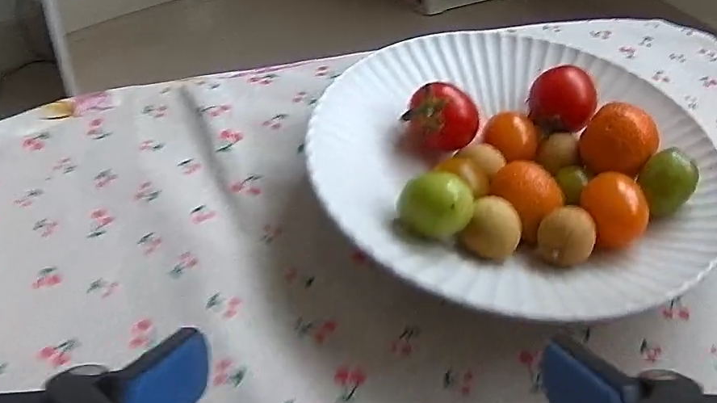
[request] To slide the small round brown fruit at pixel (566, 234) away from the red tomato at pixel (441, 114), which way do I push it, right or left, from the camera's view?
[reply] right
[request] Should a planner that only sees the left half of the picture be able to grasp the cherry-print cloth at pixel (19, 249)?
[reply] yes
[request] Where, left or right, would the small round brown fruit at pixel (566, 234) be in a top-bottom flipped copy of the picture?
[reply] right
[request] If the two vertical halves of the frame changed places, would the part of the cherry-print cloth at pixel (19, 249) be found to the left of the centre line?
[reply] no
